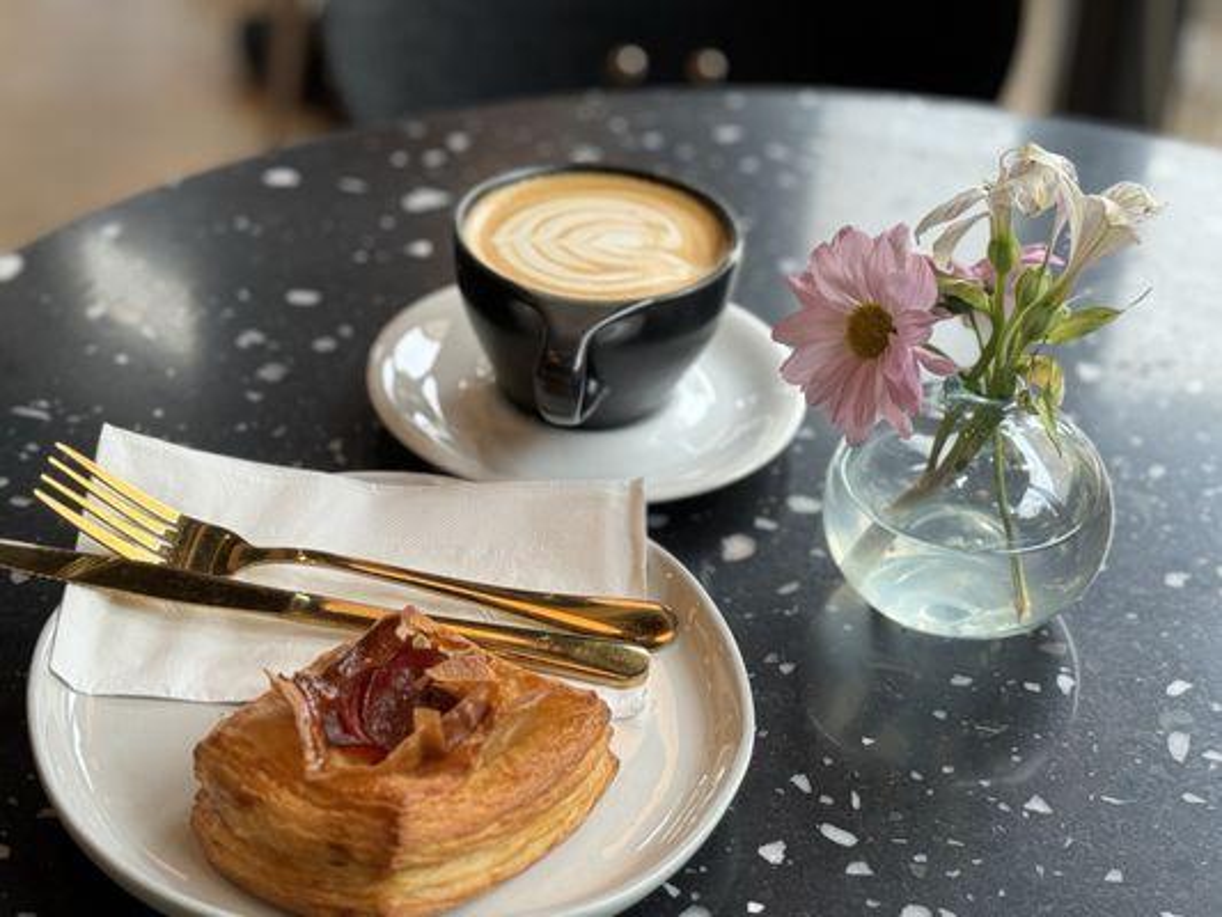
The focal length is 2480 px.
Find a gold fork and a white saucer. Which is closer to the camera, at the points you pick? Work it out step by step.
Gold fork: pixel (237, 553), depth ~ 71.1 cm
White saucer: pixel (523, 448), depth ~ 78.5 cm
Compare the depths: 71.1 < 78.5
Closer to the camera: gold fork
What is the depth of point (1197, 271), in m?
0.92
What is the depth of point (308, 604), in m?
0.69
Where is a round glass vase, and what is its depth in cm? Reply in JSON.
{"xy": [968, 516], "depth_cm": 70.5}
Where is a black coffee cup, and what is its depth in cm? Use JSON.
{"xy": [590, 333], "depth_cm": 75.3}
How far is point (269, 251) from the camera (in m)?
0.90
